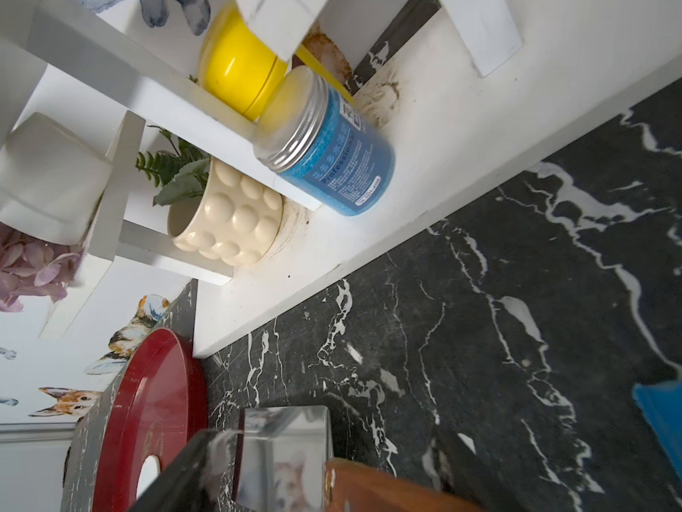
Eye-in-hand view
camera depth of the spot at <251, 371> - 32.5 cm
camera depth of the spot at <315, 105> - 19.0 cm
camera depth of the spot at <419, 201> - 22.2 cm
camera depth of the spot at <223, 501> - 29.4 cm
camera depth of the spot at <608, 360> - 14.5 cm
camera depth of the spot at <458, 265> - 20.6 cm
